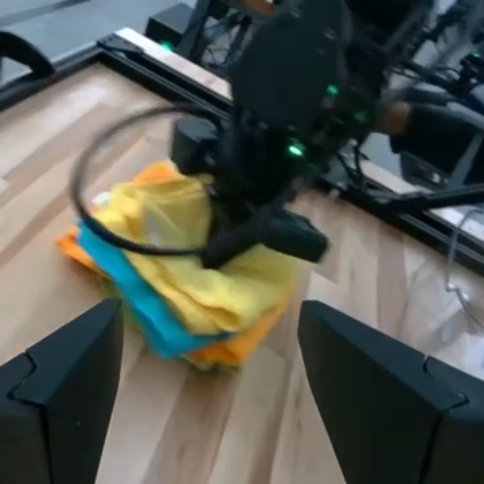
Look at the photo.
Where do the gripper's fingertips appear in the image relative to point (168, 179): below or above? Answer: below
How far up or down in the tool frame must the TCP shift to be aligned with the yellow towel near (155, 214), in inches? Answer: down: 1.4 in
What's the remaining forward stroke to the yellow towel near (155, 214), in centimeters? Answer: 22.8 cm
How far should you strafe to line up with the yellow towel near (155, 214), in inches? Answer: left: 1.2 in
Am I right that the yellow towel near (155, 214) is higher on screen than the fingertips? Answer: yes
